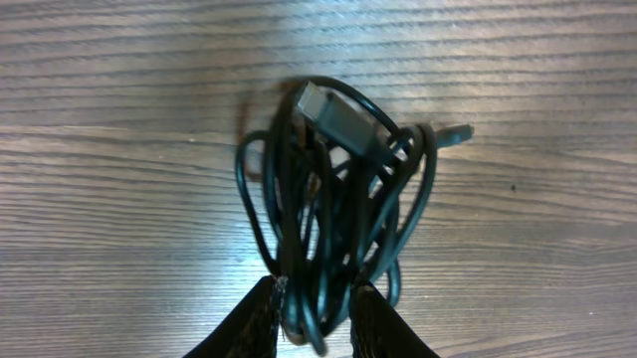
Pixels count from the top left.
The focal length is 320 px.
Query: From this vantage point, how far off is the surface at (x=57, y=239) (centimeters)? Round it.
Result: The camera is 18 cm from the surface at (x=57, y=239).
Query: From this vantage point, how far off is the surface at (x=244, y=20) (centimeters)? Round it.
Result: The camera is 16 cm from the surface at (x=244, y=20).
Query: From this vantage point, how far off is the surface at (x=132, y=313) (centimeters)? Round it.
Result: The camera is 21 cm from the surface at (x=132, y=313).
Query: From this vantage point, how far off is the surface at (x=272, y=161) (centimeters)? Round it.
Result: The camera is 17 cm from the surface at (x=272, y=161).
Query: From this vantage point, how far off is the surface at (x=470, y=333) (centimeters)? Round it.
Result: The camera is 26 cm from the surface at (x=470, y=333).
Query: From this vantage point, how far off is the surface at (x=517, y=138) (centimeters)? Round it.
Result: The camera is 20 cm from the surface at (x=517, y=138).
